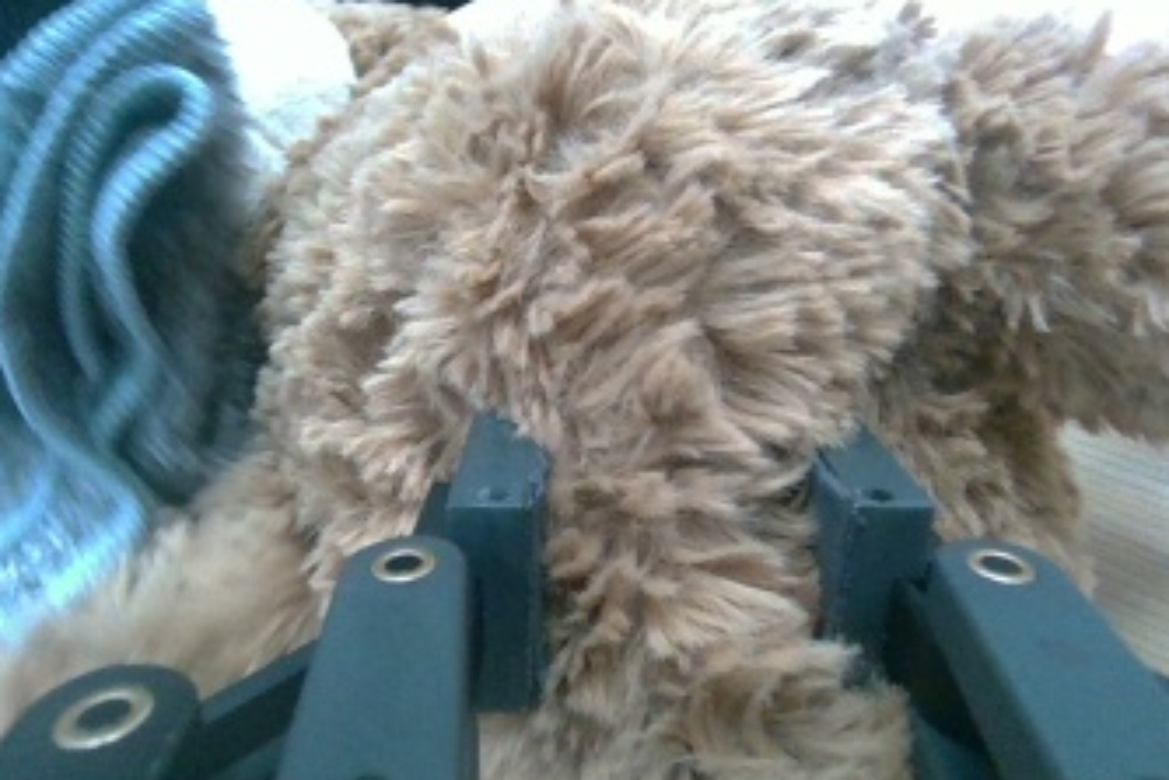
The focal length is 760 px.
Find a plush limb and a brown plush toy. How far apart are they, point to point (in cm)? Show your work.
Plush limb: at (1139, 295), depth ≈ 8.9 cm
Brown plush toy: at (719, 222), depth ≈ 8.4 cm
Offset in the image plane ≈ 5.1 cm
Depth offset = 8.9 - 8.4 = 0.5 cm
Total distance = √(offset in the image plane² + depth offset²) = √(5.1² + 0.5²) = 5.1 cm
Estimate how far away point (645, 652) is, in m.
0.078
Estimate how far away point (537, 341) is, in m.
0.083
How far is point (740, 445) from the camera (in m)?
0.080
